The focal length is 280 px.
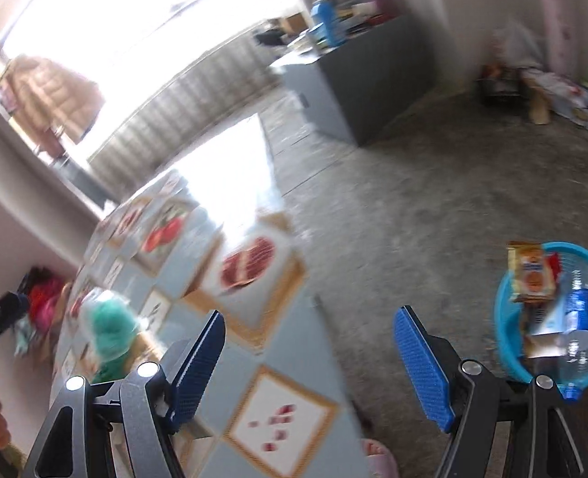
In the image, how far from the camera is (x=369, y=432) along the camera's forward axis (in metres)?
0.50

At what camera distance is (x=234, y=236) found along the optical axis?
296mm

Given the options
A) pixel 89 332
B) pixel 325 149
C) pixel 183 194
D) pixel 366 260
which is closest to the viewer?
pixel 89 332

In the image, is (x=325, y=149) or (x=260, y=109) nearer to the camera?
(x=325, y=149)

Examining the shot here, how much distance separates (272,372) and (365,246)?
66.2cm

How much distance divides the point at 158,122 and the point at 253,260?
96.12 inches

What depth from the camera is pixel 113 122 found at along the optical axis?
77.77 inches

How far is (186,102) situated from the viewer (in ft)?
6.85

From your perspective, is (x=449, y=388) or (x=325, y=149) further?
(x=325, y=149)

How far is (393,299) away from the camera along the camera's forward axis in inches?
26.10

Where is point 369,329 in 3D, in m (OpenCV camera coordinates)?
(0.185, 0.225, 0.650)

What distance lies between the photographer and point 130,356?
225 mm

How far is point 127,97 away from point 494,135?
8.449ft

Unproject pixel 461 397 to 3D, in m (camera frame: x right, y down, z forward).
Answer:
(0.048, 0.046, 0.061)

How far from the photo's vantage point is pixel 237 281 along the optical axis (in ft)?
0.83

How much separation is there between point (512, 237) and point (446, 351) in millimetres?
711

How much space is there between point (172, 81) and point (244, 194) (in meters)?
2.25

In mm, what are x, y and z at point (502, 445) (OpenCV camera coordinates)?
(415, 419, 323)

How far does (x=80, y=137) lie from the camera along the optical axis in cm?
149.5

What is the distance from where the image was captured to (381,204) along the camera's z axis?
85.8 cm

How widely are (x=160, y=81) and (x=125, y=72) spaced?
0.34 m

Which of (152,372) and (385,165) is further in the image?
(385,165)

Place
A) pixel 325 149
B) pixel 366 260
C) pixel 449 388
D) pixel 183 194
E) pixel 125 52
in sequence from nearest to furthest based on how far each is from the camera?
pixel 449 388, pixel 183 194, pixel 366 260, pixel 325 149, pixel 125 52
